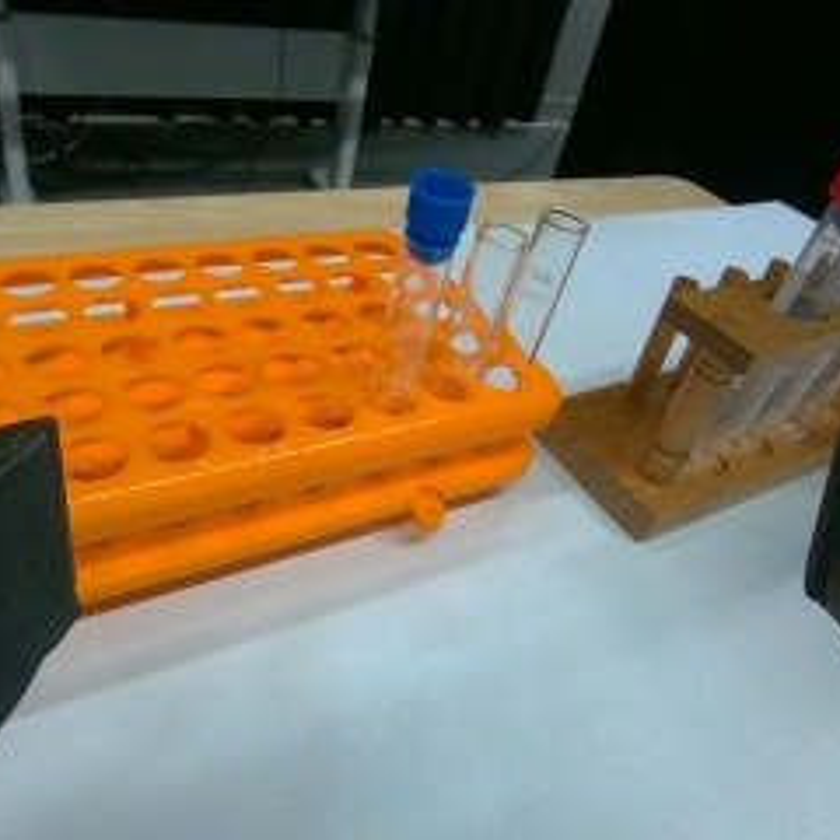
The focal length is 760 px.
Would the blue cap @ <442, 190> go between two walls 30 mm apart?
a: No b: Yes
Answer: b
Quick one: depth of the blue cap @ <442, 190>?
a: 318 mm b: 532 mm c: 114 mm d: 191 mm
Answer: d
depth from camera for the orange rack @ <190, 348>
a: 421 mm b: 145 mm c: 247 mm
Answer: c
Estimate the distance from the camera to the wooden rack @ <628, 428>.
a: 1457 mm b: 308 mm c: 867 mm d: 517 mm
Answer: b
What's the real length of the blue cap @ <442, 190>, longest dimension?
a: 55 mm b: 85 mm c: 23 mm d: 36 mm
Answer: c
